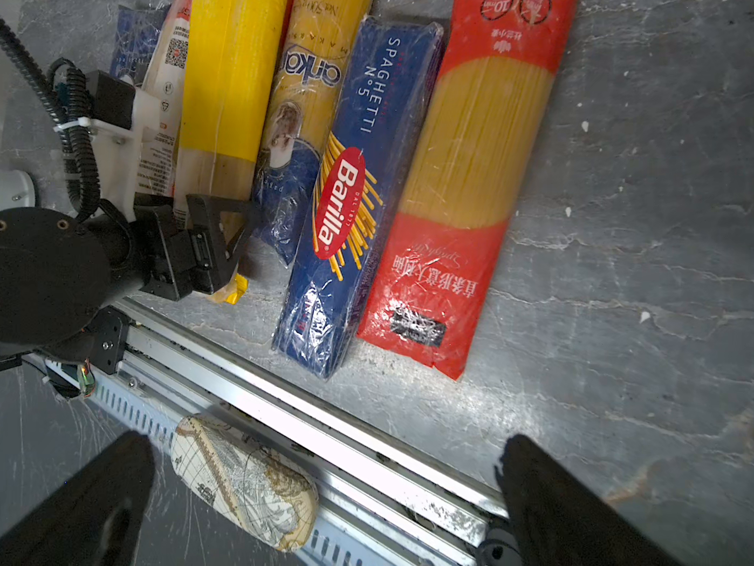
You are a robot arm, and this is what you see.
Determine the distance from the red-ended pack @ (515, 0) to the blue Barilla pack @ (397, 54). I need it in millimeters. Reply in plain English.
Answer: The red-ended pack @ (515, 0) and the blue Barilla pack @ (397, 54) are 81 millimeters apart.
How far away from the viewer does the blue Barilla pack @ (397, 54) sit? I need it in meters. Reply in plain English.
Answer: Looking through the camera, the blue Barilla pack @ (397, 54) is about 0.268 meters away.
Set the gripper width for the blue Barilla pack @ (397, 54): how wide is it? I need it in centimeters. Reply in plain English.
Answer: The span of the blue Barilla pack @ (397, 54) from edge to edge is 6.5 centimeters.
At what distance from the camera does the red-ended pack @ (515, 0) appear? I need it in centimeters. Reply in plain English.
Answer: Along the camera's viewing axis, the red-ended pack @ (515, 0) is 23.9 centimeters out.
